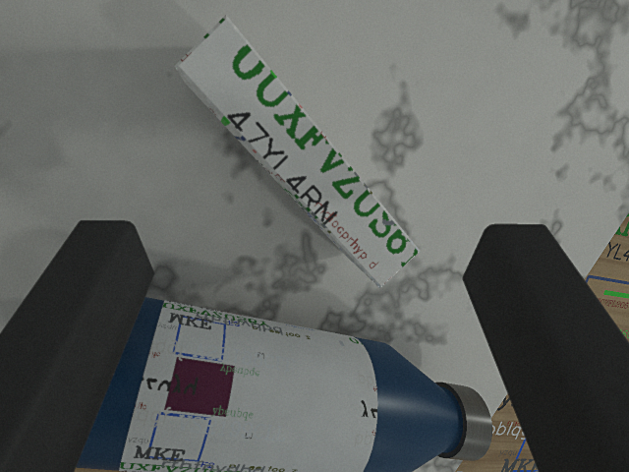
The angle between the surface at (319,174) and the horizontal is 0°.
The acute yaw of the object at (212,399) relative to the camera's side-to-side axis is 19°.
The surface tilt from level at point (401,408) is 39°.
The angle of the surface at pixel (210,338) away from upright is 23°.
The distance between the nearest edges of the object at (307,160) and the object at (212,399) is 2.7 cm.
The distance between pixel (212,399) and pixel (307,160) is 7.5 cm.
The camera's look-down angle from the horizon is 68°.
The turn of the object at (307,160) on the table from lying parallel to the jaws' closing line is 48°.
